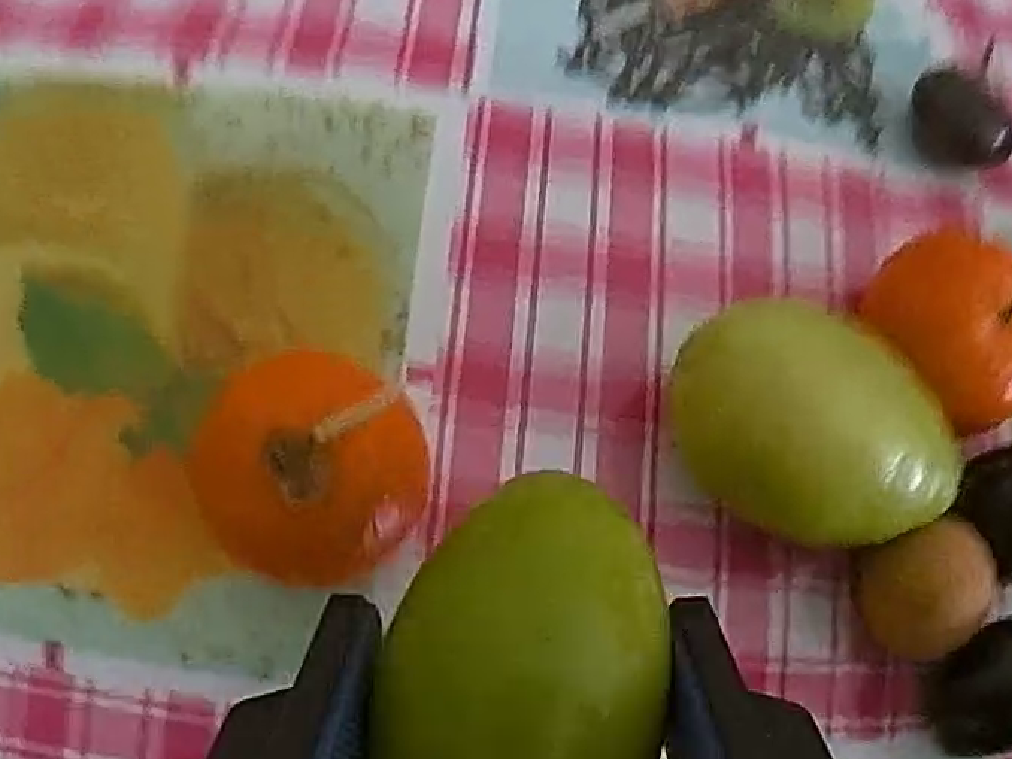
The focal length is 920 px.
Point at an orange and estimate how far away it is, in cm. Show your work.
Pixel: (305, 510)
Edge pixels: (225, 384), (390, 549)
Size in the image = sqrt((390 - 225)**2 + (549 - 384)**2) = 233 px
Real size ~ 3.5 cm
Depth = focal length * real size / size in the image = 920 * 3.5 / 233 = 13.8 cm
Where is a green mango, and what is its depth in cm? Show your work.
Pixel: (529, 650)
Edge pixels: (375, 674), (664, 710)
Size in the image = sqrt((664 - 375)**2 + (710 - 674)**2) = 291 px
Real size ~ 3.3 cm
Depth = focal length * real size / size in the image = 920 * 3.3 / 291 = 10.4 cm
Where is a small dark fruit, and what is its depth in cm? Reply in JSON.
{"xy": [1000, 692], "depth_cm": 14.3}
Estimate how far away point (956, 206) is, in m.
0.201
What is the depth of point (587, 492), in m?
0.115
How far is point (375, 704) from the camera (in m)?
0.101
